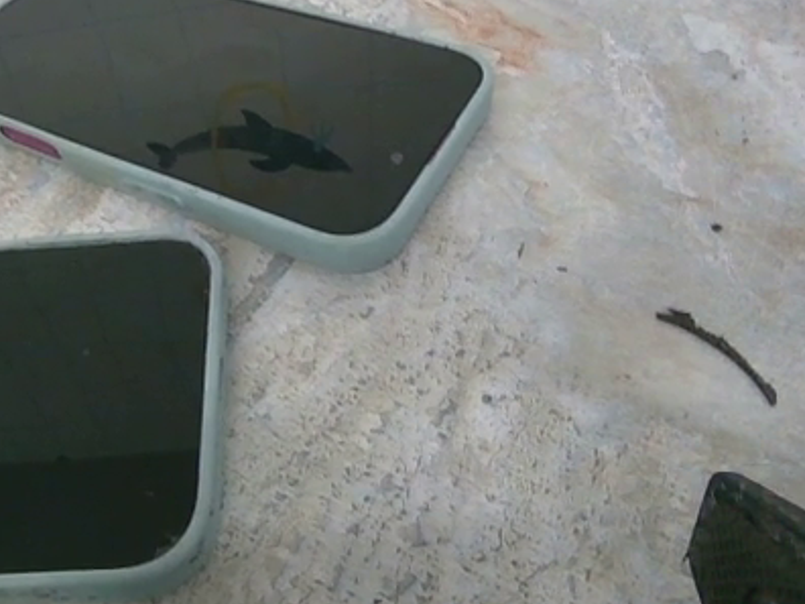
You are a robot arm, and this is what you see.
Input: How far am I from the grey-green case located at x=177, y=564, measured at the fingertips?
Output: 42 mm
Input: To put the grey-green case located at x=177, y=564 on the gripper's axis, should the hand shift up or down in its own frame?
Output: down
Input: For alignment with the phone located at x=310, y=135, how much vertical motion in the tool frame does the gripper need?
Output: up: 11 mm
